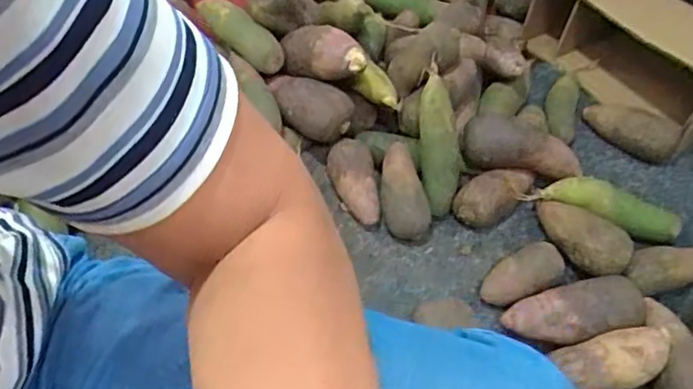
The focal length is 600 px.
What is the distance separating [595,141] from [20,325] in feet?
2.959

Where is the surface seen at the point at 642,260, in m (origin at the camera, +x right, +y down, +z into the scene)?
(0.398, 0.089, 0.803)

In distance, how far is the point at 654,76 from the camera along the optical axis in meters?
1.009

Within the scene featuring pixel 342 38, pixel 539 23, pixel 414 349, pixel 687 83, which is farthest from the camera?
pixel 539 23

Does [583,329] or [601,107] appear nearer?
[583,329]

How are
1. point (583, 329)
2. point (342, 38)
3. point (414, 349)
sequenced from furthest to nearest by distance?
point (342, 38)
point (583, 329)
point (414, 349)

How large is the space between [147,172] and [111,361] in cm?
15.2

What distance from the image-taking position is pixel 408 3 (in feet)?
3.592

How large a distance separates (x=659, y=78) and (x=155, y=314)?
0.959m

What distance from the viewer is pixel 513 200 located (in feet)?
2.869

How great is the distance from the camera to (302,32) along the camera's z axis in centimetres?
87.2

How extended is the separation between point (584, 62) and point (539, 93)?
9.5 centimetres

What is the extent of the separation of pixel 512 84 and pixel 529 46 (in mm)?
252

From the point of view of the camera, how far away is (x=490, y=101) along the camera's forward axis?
102.4cm

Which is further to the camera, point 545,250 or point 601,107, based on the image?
point 601,107

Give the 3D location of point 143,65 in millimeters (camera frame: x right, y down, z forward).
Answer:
(-68, -43, 201)

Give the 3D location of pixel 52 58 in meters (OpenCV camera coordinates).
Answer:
(-0.092, -0.043, 0.186)

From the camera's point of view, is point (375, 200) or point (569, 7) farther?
point (569, 7)

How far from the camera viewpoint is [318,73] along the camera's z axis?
2.829 feet

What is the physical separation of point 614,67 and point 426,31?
0.376 meters

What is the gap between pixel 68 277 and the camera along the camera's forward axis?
0.403 meters

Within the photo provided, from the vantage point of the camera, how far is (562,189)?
0.867m

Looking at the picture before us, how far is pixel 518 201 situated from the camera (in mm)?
884
